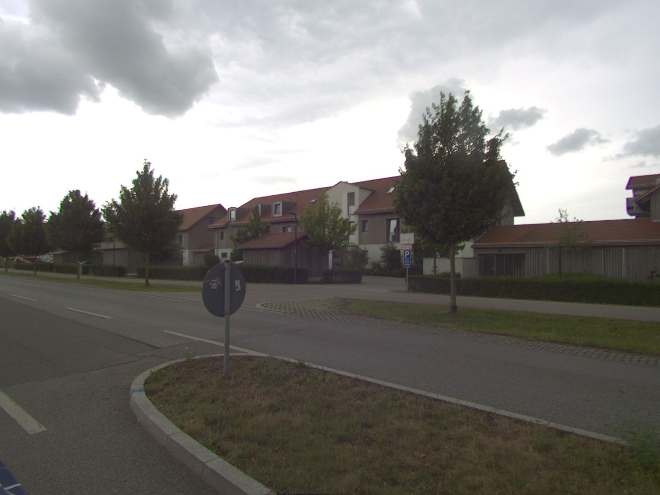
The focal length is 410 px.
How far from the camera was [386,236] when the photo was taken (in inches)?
1541

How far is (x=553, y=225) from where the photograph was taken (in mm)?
28459

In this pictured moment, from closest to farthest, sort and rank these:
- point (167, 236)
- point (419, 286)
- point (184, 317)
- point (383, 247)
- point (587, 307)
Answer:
point (184, 317)
point (587, 307)
point (419, 286)
point (167, 236)
point (383, 247)

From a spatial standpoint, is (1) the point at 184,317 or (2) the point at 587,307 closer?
(1) the point at 184,317

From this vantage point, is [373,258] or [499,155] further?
[373,258]

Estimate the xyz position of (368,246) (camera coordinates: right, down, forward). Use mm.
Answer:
(3671, -118, 40322)

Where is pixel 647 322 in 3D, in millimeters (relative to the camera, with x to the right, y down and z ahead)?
(7913, 1830, 10796)

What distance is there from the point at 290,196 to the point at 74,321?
46.0 metres

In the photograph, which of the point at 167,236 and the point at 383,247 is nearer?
the point at 167,236

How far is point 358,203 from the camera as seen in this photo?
135 feet

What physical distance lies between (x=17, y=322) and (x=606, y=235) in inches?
1324

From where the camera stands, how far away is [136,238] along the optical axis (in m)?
23.5

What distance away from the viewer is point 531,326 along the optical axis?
1078 cm

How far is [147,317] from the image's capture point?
10046mm

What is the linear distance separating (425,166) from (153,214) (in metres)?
18.1

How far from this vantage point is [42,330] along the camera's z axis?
783 cm

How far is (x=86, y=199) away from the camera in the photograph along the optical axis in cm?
3270

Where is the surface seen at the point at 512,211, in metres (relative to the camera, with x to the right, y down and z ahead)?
(5.23, -1.00, 12.18)

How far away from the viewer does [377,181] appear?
151 ft

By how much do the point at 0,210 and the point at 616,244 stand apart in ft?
235

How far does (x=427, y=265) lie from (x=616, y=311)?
808 inches

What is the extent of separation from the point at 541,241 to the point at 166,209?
26.4 m

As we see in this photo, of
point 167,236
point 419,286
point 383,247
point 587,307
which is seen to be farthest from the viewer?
point 383,247
